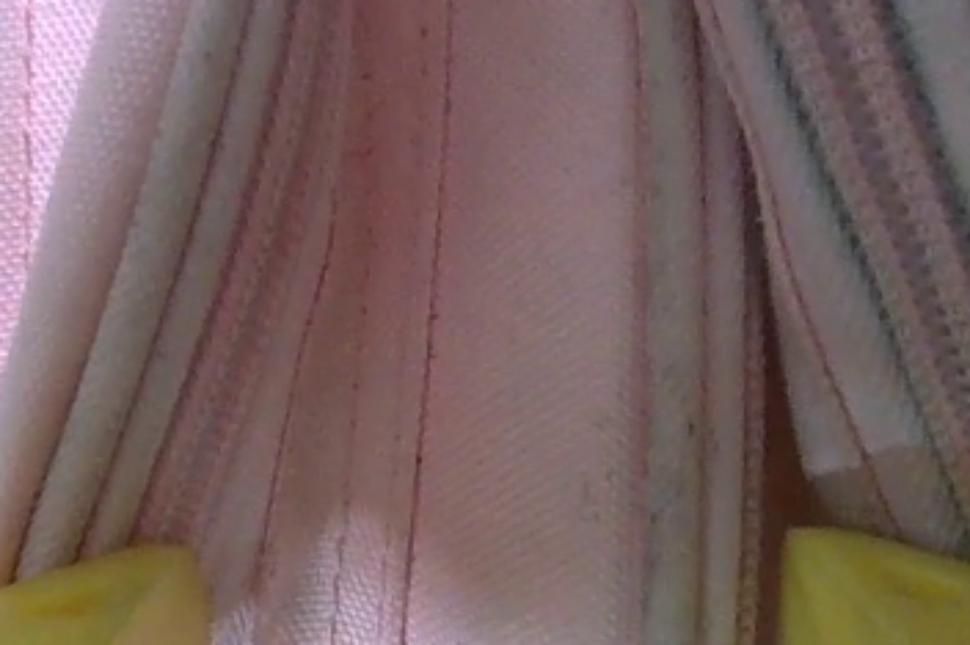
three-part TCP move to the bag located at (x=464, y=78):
0.2 cm left, 4.0 cm up and 1.9 cm forward
